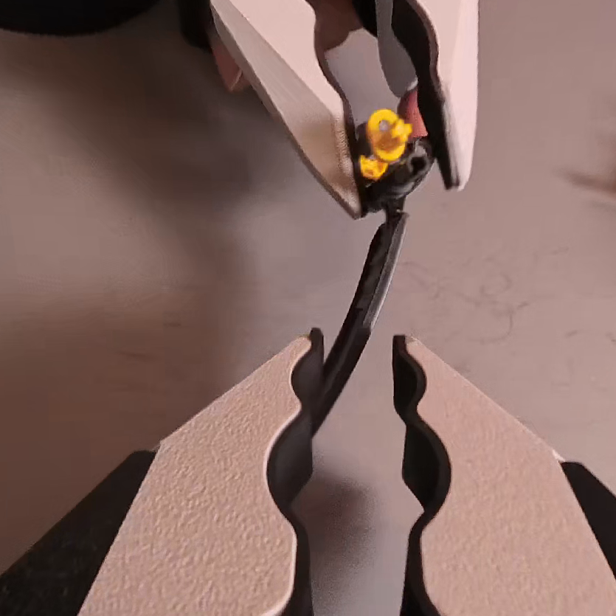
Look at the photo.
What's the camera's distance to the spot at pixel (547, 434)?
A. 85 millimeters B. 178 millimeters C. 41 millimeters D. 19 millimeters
B. 178 millimeters

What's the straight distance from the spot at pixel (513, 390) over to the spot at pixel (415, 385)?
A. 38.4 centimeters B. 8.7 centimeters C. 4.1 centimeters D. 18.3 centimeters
B. 8.7 centimeters

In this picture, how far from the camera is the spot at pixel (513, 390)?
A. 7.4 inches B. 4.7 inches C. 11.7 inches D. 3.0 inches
A. 7.4 inches

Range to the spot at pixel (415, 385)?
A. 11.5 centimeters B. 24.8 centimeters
A. 11.5 centimeters

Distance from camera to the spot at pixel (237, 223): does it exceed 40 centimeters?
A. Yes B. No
B. No

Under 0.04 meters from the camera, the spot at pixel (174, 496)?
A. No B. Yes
A. No

